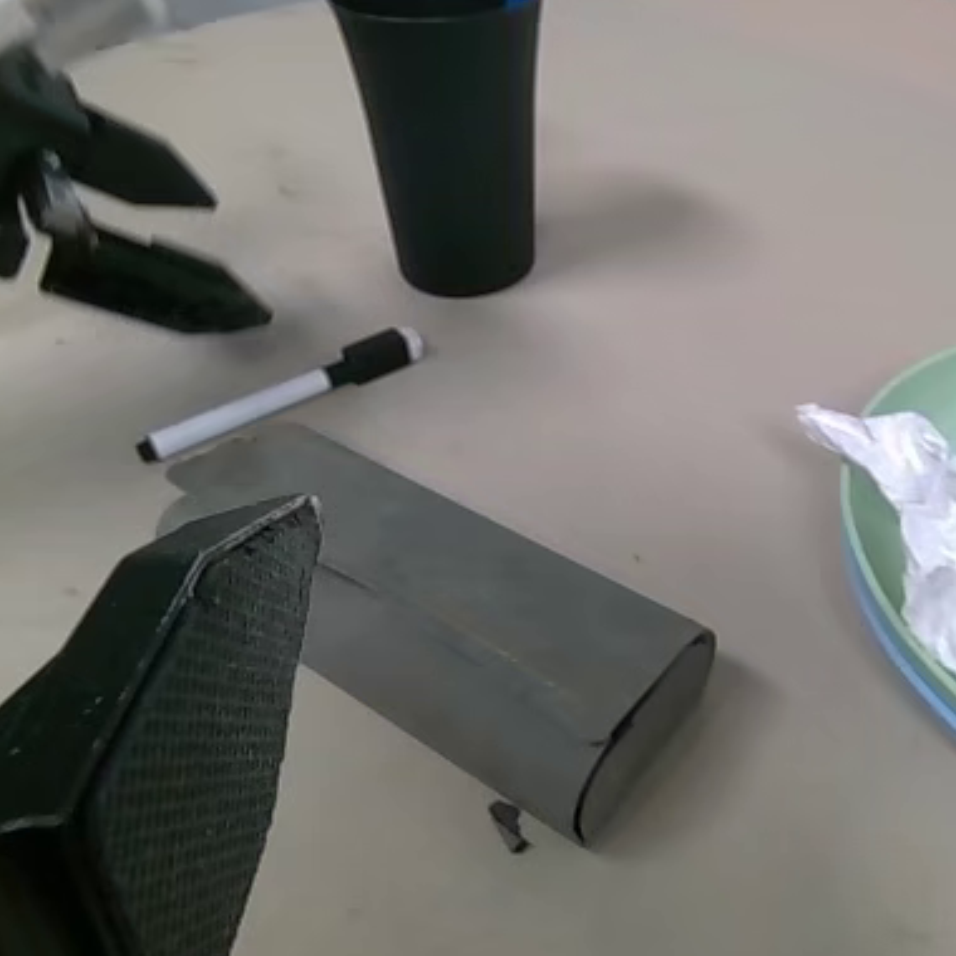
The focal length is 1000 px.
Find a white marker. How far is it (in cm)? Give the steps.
Location: (391, 350)
Edge pixels: (139, 455), (422, 337)
Size in pixels = √((422 − 139)² + (455 − 337)²) = 307 px
Physical size ≈ 11.2 cm
Depth = focal length × physical size / size in pixels = 1000 × 11.2 / 307 = 36.5 cm
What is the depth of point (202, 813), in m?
0.071
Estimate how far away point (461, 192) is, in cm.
40.0
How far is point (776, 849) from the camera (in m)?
0.228
